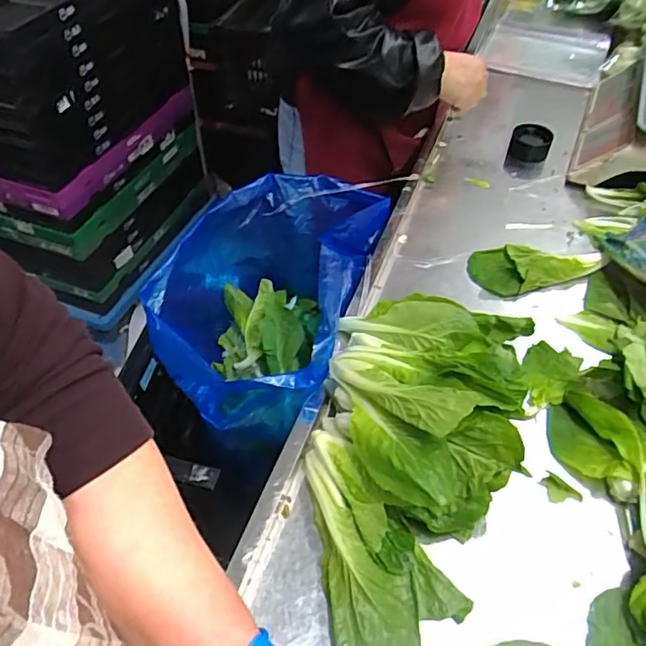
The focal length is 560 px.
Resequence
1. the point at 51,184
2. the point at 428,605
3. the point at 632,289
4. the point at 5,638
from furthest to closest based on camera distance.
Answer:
the point at 51,184, the point at 632,289, the point at 428,605, the point at 5,638

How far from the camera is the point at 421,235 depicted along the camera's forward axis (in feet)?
2.769

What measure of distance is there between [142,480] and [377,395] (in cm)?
27.7

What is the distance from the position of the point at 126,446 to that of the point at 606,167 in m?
0.832

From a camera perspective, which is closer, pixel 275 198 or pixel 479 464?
pixel 479 464

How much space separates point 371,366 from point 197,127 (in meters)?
1.542

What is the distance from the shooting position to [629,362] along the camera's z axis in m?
0.579

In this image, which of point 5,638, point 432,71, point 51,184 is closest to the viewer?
point 5,638

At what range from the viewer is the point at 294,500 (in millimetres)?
577

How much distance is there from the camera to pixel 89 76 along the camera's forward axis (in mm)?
1310

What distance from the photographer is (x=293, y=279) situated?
93.0 cm

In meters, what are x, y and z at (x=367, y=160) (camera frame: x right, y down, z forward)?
(0.081, -0.293, 1.017)

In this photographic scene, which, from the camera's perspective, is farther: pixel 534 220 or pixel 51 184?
pixel 51 184

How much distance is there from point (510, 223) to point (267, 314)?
390 millimetres

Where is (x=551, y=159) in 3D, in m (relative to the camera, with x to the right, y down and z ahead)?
(0.386, -0.276, 0.950)

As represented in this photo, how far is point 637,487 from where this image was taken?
55.0cm

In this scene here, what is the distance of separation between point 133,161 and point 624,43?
1217 millimetres

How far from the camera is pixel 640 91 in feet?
3.090

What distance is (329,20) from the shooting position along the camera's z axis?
769 millimetres

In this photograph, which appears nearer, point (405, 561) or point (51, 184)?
point (405, 561)

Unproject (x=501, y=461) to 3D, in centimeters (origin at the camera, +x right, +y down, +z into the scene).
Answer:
(16.3, 12.6, 51.3)

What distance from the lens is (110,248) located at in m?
1.626

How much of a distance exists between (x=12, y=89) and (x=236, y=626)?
1.271 metres
